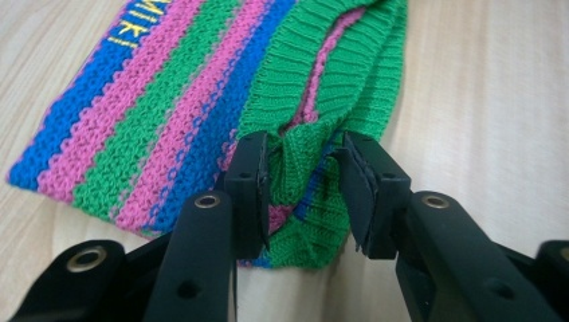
Could you estimate how far the green rib located at <305, 144> is from the camera? Reply in plain English.
=> That's 10.0 cm.
Not the pixel distance, the real one: how far is the green rib located at <305, 144> from pixel <51, 175>? Reply in plain English.
=> It comes to 9.5 cm.
So how far away from us is pixel <462, 228> in this picture? Reply in plain English.
=> 6.1 cm.
depth of pixel <550, 39>
Reply in plain English.
=> It's 12.7 cm away.
How far into the scene is pixel <553, 189>, counting from the camera? Reply in plain English.
=> 10.2 cm from the camera.
